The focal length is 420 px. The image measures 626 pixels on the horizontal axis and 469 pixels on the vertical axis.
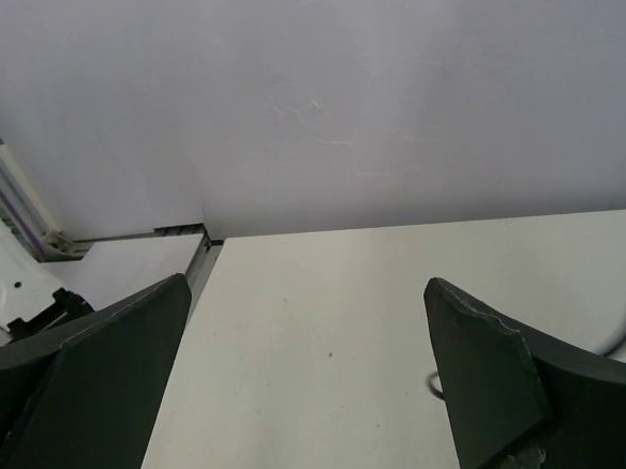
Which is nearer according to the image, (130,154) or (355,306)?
(355,306)

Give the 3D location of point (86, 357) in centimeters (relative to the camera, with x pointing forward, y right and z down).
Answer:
(8.8, -4.8, 2.6)

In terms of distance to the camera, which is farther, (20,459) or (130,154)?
(130,154)

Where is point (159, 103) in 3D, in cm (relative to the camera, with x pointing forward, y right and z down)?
(64.0, -23.2, -19.8)

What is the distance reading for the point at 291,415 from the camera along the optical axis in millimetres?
451

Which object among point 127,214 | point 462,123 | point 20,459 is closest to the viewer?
point 20,459

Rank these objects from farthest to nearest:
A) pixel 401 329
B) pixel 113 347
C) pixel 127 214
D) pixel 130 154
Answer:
pixel 127 214
pixel 130 154
pixel 401 329
pixel 113 347

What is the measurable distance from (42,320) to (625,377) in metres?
0.50

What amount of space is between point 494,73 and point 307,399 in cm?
48.2

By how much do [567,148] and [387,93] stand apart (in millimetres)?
280

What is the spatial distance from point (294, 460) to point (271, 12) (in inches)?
20.92

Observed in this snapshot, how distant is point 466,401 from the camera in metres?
0.11

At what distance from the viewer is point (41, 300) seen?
17.05 inches

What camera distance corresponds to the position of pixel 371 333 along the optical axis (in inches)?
20.45

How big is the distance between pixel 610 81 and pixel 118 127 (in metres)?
0.72

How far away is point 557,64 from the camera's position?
541 millimetres

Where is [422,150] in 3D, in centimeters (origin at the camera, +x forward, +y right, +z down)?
(63.6, 16.7, -12.8)

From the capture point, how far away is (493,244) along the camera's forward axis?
607 millimetres

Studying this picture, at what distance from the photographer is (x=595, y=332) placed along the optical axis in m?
0.46

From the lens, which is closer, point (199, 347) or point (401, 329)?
point (401, 329)

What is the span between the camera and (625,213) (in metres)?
0.61

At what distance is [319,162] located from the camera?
0.67 m

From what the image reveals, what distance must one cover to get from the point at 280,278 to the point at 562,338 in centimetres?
37.6
